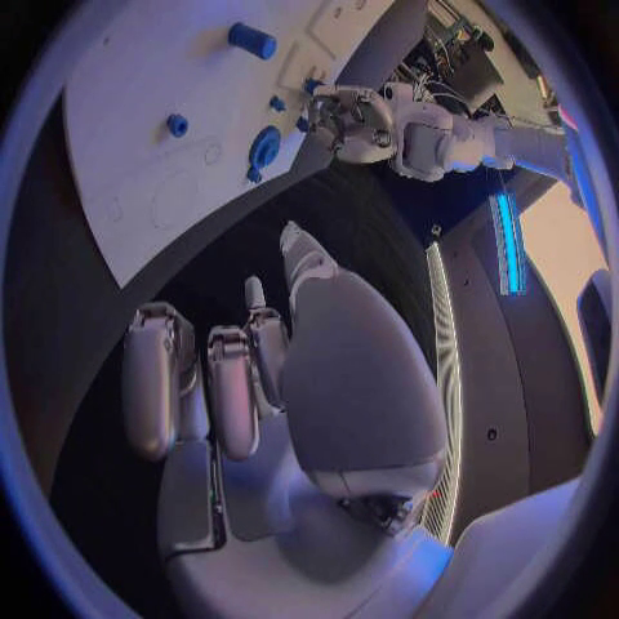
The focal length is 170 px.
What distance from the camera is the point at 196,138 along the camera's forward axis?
11.8 centimetres

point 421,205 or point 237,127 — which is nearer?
point 237,127

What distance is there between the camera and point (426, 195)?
1.94 m

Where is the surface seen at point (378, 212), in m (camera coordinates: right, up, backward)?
(0.810, 0.858, -1.700)

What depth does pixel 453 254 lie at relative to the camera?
177.5 centimetres

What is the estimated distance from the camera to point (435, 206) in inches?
77.27

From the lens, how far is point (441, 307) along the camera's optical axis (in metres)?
1.56

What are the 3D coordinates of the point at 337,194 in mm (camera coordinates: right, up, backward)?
(278, 790, -1348)

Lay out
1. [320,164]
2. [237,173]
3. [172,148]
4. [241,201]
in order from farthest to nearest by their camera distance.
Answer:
[320,164] → [241,201] → [237,173] → [172,148]

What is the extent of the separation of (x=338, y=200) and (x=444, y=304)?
143.8cm

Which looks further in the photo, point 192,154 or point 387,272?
point 387,272

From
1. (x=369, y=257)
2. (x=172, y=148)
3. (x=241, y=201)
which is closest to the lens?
(x=172, y=148)

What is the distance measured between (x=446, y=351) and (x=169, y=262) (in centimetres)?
186.5

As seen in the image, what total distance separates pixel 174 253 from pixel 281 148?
0.792 ft

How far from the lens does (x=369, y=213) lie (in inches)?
61.39

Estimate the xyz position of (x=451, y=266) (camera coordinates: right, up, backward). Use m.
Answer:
(1.863, 0.440, -1.711)

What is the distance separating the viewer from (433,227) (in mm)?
2110

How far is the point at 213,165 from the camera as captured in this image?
168 mm

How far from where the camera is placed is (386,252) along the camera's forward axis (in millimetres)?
1473

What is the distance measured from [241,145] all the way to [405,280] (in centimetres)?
169.5

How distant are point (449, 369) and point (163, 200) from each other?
1.79 metres

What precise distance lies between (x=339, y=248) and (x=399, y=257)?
0.88 m
